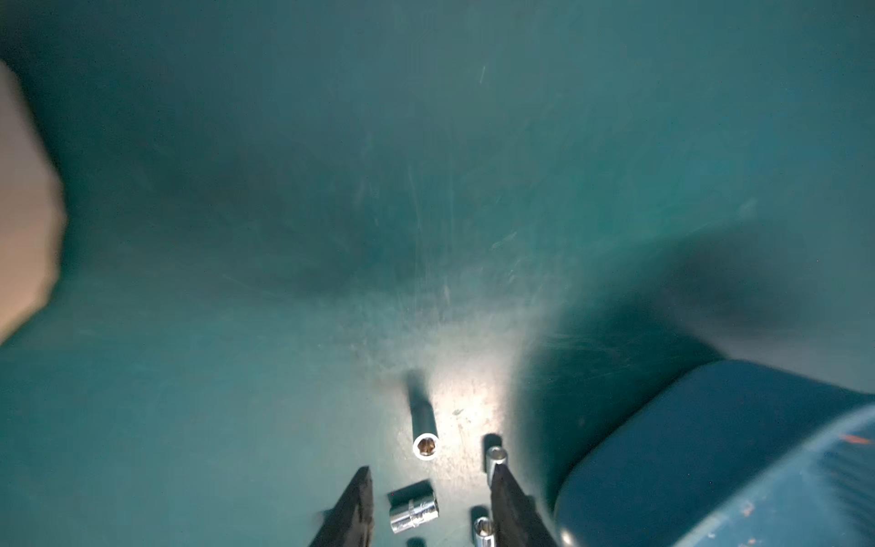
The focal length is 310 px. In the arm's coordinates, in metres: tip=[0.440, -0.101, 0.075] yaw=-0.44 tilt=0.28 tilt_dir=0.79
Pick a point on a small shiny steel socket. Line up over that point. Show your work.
Small shiny steel socket: pixel (411, 515)
Where the gripper would land: (423, 363)
Error right in the image ≈ -0.008 m
Error up in the image ≈ -0.080 m
Image right, in the arm's axes = (cos(yaw), sin(yaw)) = (cos(-0.44), sin(-0.44)) = (0.905, -0.426)
Image up, in the arm's axes = (-sin(yaw), cos(yaw)) = (0.426, 0.905)
Move = error right × image right + error up × image up = -0.008 × (0.905, -0.426) + (-0.080) × (0.426, 0.905) = (-0.041, -0.069) m
New position = tip + move = (0.440, -0.101) + (-0.041, -0.069) = (0.399, -0.170) m
Length of the move = √((-0.041)² + (-0.069)²) = 0.080 m
Lined up before the move (within 0.02 m)? 0.080 ≥ 0.02, so no
